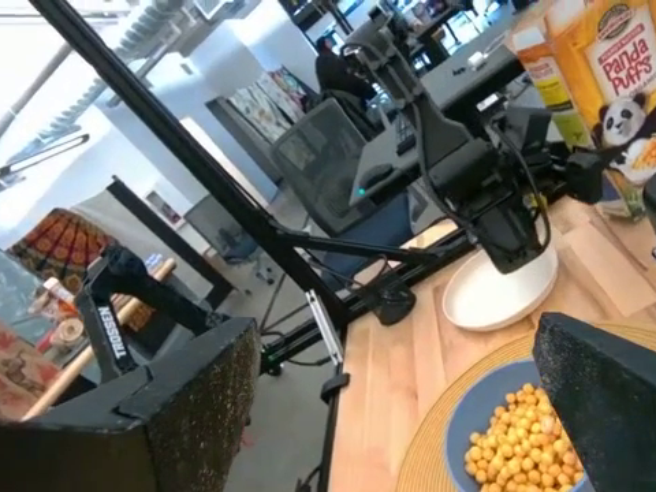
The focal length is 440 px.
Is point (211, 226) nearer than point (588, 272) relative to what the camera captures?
No

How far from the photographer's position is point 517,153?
50.2cm

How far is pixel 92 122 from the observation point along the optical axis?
4766 mm

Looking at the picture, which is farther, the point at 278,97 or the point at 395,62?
the point at 278,97

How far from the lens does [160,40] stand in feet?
15.951

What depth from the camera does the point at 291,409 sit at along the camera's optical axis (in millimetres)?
2442

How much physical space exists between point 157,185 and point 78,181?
0.749 m

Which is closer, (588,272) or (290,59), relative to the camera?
(588,272)

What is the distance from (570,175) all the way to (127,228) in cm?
410.8

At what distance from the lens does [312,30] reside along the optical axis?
196.41 inches

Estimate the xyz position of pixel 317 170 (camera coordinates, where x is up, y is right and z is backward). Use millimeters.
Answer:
(394, -50, -2315)

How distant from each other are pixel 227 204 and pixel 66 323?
1820 mm

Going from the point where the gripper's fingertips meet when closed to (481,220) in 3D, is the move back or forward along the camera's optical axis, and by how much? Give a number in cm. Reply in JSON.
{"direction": "forward", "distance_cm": 39.0}

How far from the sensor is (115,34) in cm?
437.4

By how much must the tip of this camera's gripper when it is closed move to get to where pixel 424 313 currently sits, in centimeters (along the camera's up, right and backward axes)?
(-9.7, 14.7, -63.9)

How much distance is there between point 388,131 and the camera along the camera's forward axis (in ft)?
5.330

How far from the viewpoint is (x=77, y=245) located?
3756 millimetres

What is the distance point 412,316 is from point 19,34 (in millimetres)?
4375

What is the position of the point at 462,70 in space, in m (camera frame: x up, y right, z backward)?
(0.517, 0.397, -1.273)

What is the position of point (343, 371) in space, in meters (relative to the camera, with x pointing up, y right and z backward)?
(-0.222, 0.029, -0.784)

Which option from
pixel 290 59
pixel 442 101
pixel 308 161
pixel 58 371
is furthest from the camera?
pixel 290 59

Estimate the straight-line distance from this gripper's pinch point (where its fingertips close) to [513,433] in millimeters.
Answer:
367

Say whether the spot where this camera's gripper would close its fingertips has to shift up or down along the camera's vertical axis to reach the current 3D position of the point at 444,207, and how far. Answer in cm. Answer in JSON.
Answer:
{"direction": "up", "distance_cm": 6.3}

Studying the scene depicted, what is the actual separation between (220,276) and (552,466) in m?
4.387

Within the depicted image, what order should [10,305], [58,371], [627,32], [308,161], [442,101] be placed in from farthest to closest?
[10,305]
[308,161]
[58,371]
[442,101]
[627,32]

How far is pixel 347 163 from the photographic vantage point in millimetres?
2286

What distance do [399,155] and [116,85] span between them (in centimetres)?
81.4
